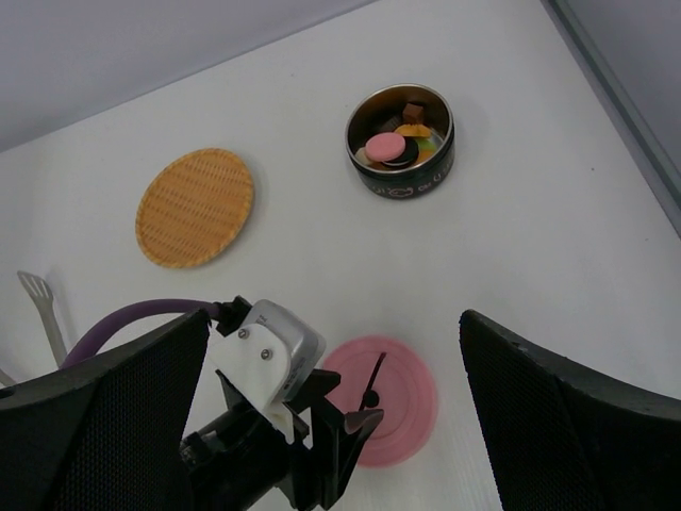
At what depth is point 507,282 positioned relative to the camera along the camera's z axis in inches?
16.44

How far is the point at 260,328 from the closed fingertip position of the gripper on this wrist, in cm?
8.2

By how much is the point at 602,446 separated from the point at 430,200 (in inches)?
16.67

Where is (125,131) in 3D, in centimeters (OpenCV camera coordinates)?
(-35.4, -21.0, 68.0)

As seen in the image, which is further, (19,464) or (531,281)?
(531,281)

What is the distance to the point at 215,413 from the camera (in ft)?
1.490

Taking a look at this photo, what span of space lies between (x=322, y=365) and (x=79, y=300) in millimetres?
374

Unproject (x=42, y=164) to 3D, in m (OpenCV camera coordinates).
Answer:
(-0.516, -0.163, 0.712)

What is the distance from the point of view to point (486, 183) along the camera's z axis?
0.464m

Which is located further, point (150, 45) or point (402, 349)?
point (150, 45)

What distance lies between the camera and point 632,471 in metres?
0.061

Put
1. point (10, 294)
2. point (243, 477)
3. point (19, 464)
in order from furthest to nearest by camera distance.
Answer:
point (10, 294), point (243, 477), point (19, 464)

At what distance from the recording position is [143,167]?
63.4 cm

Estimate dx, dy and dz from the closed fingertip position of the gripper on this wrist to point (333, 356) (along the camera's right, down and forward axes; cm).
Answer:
(-0.3, 7.9, 27.9)

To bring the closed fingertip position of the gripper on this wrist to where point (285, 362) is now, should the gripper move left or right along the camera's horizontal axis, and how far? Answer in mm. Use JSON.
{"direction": "left", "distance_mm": 25}

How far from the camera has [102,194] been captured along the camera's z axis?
2.096ft

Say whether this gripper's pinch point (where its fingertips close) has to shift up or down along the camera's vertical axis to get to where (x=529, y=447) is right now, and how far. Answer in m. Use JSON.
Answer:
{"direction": "down", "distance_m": 0.023}

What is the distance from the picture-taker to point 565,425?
3.11 inches

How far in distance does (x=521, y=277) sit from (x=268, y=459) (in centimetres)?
29.8

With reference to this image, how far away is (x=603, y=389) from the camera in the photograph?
8.1 centimetres

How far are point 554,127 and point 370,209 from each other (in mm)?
226

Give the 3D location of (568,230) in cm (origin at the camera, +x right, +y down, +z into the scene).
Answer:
(23.1, -2.9, 41.9)

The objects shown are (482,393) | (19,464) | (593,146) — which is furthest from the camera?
(593,146)

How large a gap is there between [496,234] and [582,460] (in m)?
0.390

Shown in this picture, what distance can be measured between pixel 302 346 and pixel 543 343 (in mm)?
268

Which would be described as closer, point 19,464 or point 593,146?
point 19,464

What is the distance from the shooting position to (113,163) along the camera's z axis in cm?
65.9
